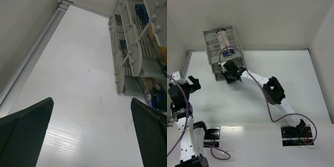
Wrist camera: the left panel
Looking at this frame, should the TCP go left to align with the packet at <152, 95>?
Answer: No
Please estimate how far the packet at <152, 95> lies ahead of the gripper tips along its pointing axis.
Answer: Around 14.5 centimetres to go.
